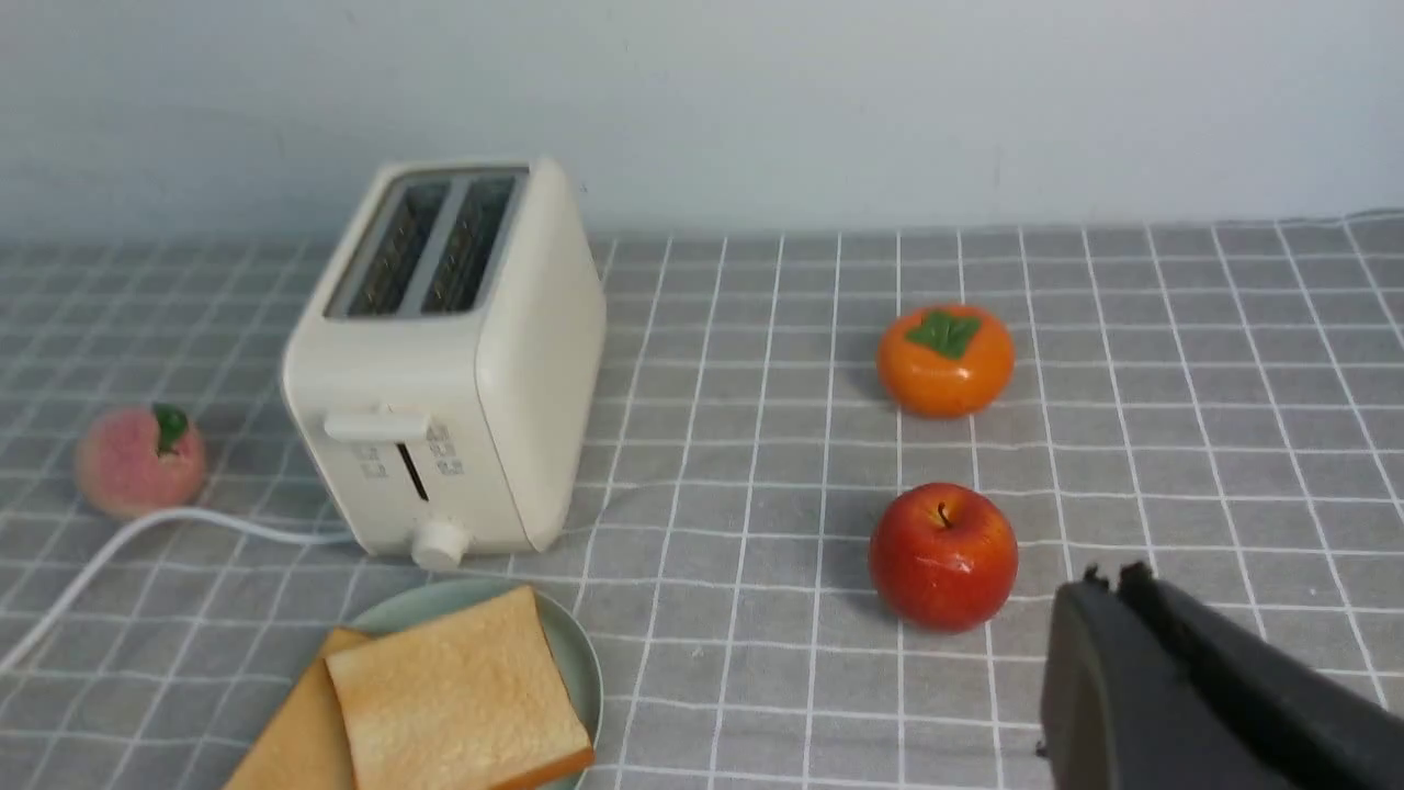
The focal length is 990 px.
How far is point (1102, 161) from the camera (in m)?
0.759
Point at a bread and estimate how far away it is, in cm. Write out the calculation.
Position in the image: (461, 717)
Edges: (350, 751), (559, 675)
Size in the image = √((559 - 350)² + (751 - 675)²) = 222 px
Physical size ≈ 10.7 cm
Depth = focal length · physical size / size in the image = 990 · 10.7 / 222 = 47.7 cm
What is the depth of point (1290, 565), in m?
0.560
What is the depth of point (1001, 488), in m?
0.624
